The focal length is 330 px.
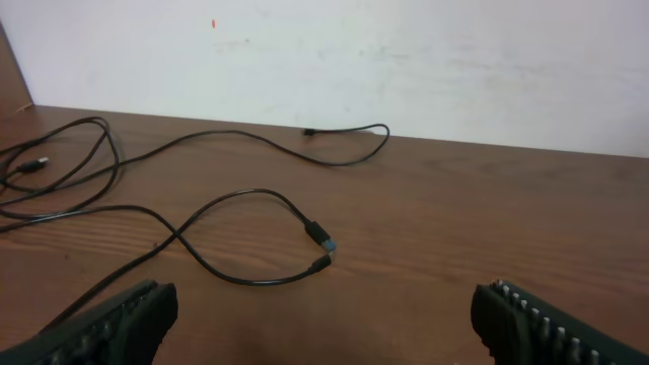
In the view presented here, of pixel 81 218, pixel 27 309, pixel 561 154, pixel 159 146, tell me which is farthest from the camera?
pixel 561 154

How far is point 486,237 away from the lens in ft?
1.26

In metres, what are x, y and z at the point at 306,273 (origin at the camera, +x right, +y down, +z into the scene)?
(-0.019, 0.085, 0.312)

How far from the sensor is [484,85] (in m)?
0.56

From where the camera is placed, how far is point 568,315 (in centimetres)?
6.8

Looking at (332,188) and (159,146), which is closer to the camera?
(332,188)

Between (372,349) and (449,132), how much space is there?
1.500ft

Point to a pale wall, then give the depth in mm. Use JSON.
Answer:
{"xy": [406, 61], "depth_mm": 545}

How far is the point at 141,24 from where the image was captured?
0.53 metres

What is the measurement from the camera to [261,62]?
554mm

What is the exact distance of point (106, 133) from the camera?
20.46 inches

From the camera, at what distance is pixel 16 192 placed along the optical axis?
0.39 metres

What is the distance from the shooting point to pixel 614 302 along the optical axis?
1.037 feet

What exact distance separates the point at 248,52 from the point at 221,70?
59mm

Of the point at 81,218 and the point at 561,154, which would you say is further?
the point at 561,154

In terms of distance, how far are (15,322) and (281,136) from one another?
1.332ft

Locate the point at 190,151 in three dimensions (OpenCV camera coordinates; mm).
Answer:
(-210, -49, 505)

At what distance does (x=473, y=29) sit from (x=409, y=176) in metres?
0.26
